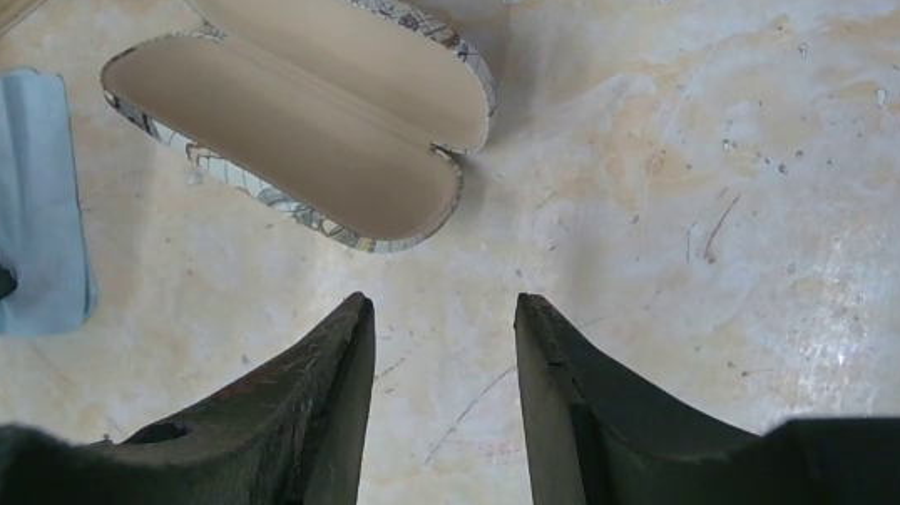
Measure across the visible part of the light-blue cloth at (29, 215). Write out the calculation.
Real size ≈ 14.1 cm
Opposite edges: (12, 72), (44, 334)
Apparent size = sqrt((44 - 12)^2 + (334 - 72)^2) = 264 px
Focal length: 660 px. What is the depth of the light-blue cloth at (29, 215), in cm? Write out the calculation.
Depth = focal length * real size / apparent size = 660 * 14.1 / 264 = 35.2 cm
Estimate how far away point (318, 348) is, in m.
0.106
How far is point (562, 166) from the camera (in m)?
0.258
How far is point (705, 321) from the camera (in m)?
0.243
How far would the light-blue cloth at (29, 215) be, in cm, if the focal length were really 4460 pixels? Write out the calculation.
Depth = focal length * real size / apparent size = 4460 * 14.1 / 264 = 238.2 cm
